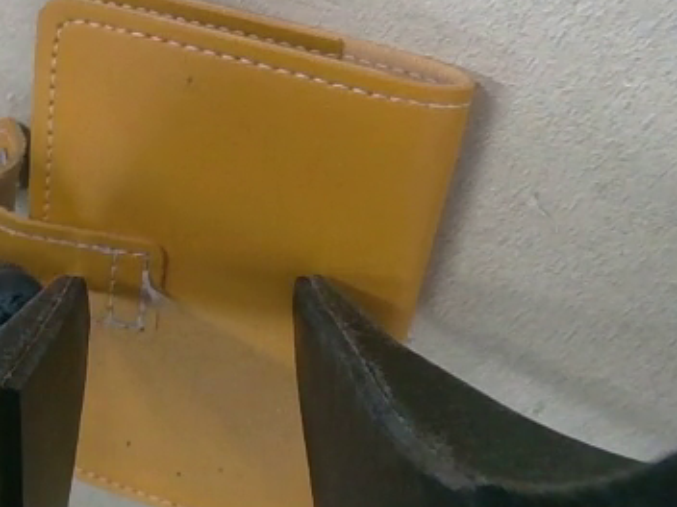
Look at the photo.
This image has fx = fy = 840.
Can you tell if point (x=639, y=112) is more than 200 mm away from the camera? Nope.
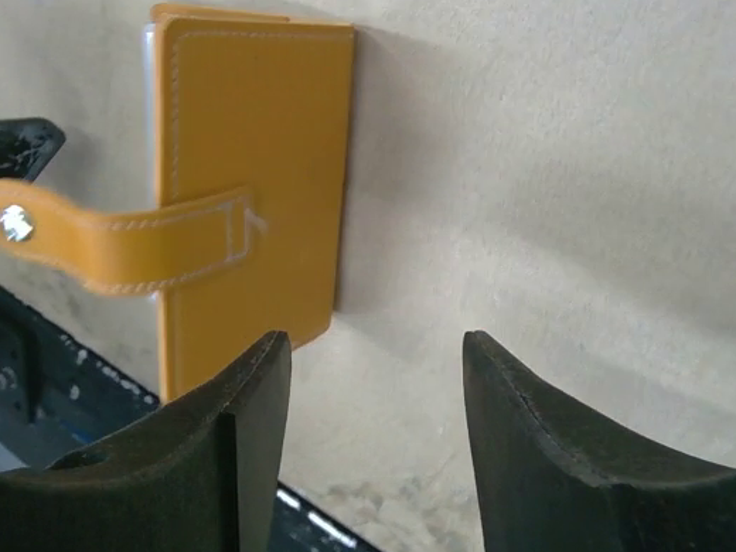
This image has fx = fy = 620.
Can you tell if point (x=419, y=506) is more than 200 mm away from the camera? Yep.
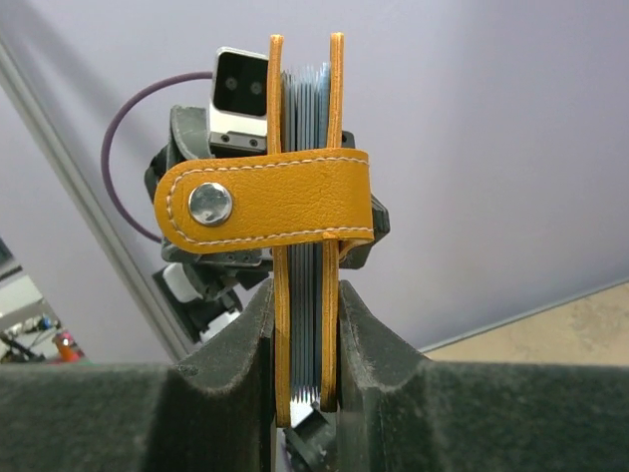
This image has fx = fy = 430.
Can you tell if point (x=274, y=120) is more than 160 mm away from the camera? Nope.
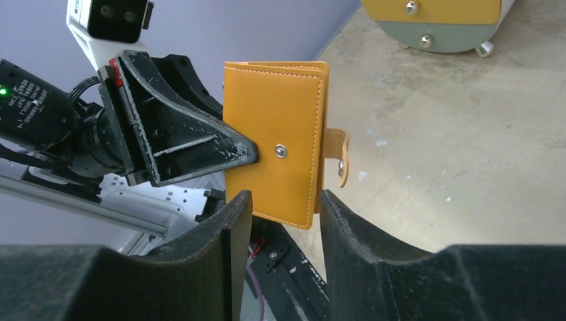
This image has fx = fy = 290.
Can you tell if point (x=209, y=31) is more than 300 mm away from the camera? Yep.
